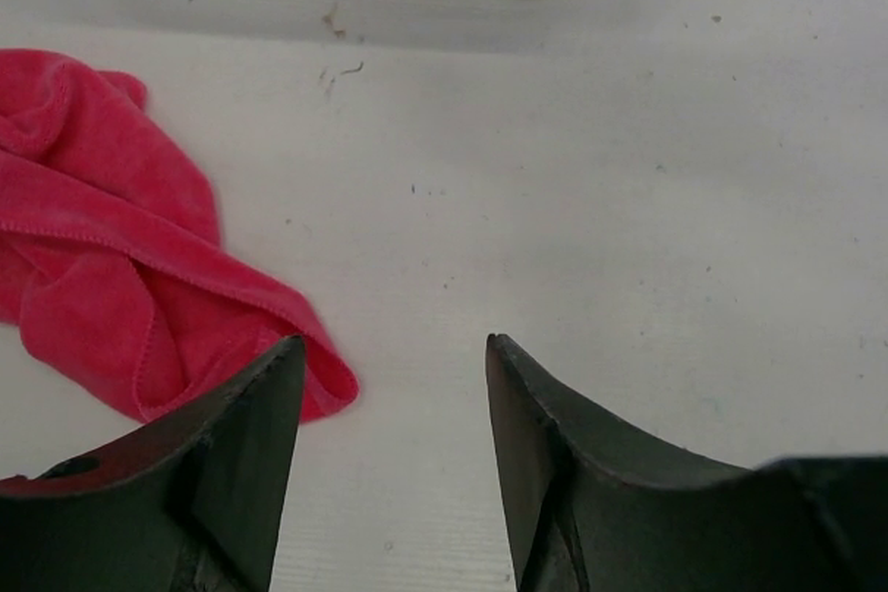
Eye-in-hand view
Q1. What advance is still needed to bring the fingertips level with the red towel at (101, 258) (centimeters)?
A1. 11 cm.

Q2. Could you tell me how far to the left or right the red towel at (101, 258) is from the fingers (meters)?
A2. It comes to 0.16 m left.

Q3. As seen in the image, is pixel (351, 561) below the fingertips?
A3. Yes.

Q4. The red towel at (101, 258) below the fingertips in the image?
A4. No.

